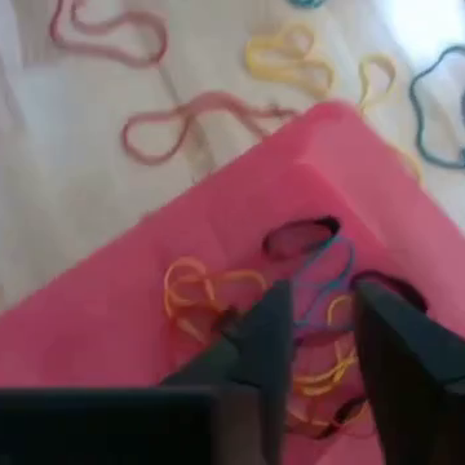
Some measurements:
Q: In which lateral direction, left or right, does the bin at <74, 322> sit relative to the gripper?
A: left
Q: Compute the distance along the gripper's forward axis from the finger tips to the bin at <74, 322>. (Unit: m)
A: 0.125
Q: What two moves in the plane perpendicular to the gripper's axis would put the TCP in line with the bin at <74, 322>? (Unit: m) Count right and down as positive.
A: -0.144, 0.086
